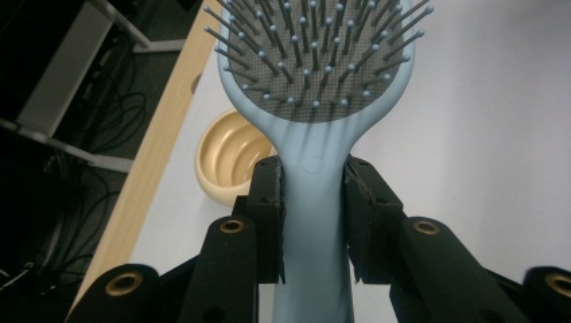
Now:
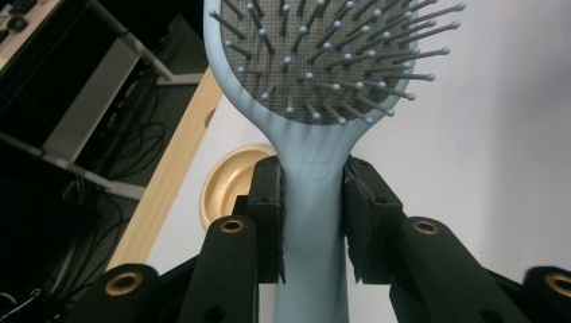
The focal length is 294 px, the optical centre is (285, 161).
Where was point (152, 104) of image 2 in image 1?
[130, 73]
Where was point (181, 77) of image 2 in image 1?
[159, 44]
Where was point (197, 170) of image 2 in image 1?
[187, 135]
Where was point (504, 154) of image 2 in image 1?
[479, 109]
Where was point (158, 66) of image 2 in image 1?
[133, 32]
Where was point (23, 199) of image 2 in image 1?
[3, 175]
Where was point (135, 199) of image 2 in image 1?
[121, 172]
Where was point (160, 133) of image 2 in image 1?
[142, 104]
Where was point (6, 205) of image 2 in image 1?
out of view
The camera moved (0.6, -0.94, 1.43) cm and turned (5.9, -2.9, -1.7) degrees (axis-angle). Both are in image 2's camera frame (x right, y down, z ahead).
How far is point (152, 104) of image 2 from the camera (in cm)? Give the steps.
In image 1: (130, 73)
Lens distortion: small
With the camera's turn undone = (130, 73) rotated by (-5.9, 2.9, 1.7) degrees = (154, 103)
Disparity in x = 154 - 152 = 2 px, too small to triangulate
Depth by eye ≈ 189.2 cm
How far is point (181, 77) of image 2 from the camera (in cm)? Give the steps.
In image 1: (159, 44)
Lens distortion: small
With the camera's turn undone = (159, 44) rotated by (-5.9, 2.9, 1.7) degrees = (183, 76)
Disparity in x = 183 - 181 = 2 px, too small to triangulate
Depth by eye ≈ 187.7 cm
